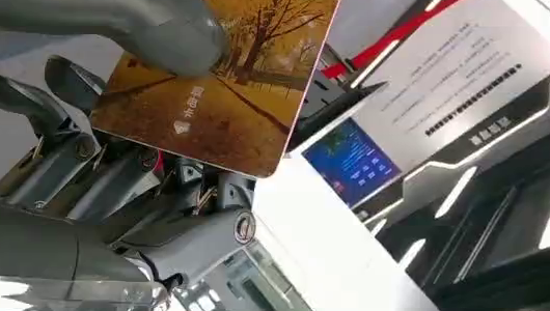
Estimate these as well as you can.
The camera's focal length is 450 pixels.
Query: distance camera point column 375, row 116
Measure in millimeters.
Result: 6746 mm
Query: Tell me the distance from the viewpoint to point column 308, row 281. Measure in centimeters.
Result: 318.4 cm
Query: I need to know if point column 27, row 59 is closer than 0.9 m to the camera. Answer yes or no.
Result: no
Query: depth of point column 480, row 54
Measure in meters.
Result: 6.279 m
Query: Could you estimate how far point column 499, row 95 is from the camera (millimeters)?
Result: 6223 mm
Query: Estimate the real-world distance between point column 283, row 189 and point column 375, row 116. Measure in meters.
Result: 3.607 m
